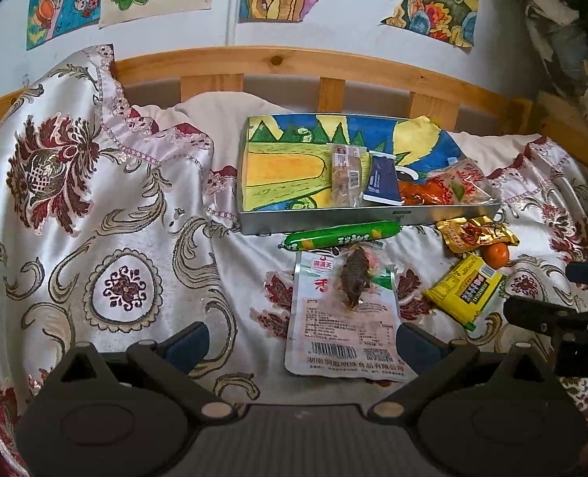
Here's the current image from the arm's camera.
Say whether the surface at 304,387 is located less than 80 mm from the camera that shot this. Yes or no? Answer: no
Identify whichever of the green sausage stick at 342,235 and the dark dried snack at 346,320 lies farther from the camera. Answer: the green sausage stick
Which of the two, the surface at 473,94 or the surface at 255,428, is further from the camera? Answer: the surface at 473,94
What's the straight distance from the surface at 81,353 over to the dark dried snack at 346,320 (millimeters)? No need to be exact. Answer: 192 mm
